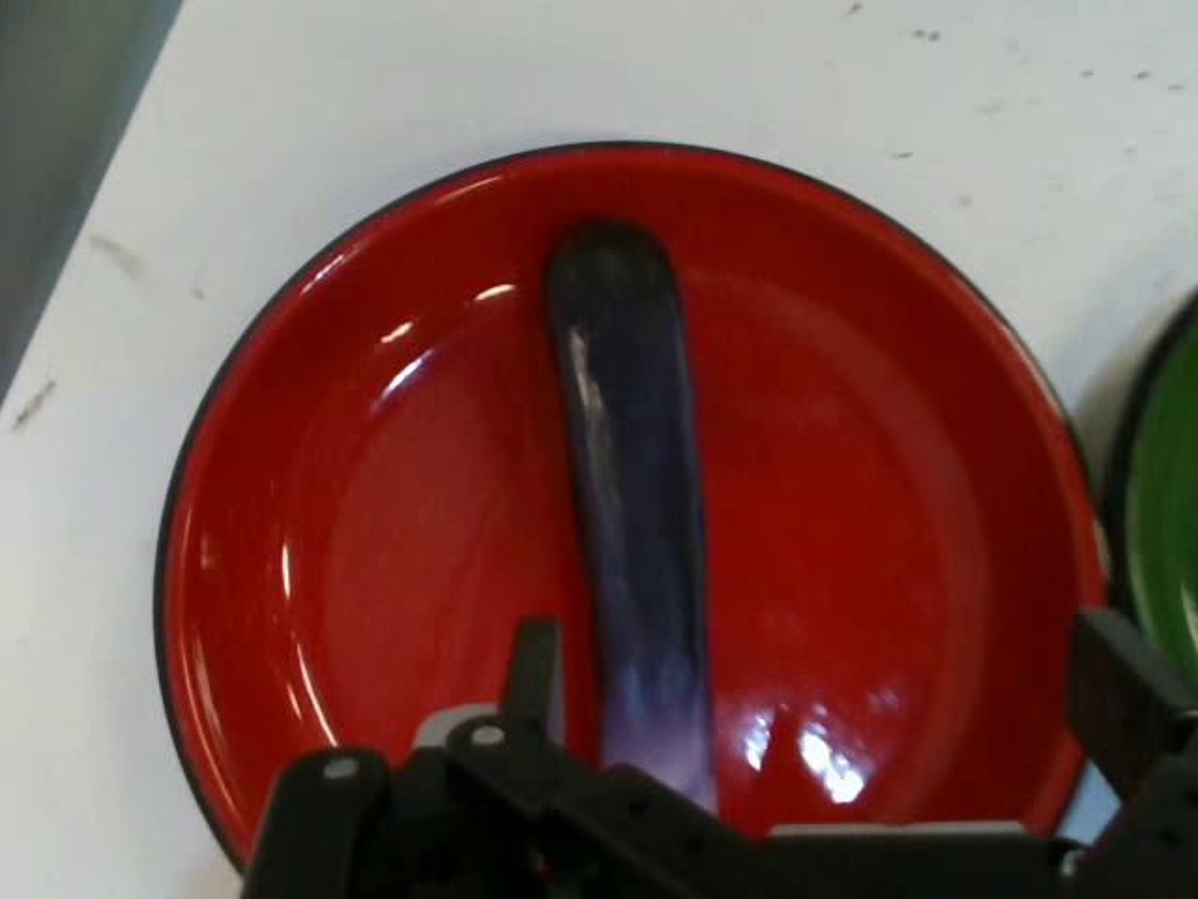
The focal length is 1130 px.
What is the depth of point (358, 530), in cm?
32.7
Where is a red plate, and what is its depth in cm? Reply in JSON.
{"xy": [377, 564], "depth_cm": 32.4}
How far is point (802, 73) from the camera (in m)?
0.381
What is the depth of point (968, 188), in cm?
36.5
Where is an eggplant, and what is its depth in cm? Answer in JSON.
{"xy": [635, 508], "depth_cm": 29.3}
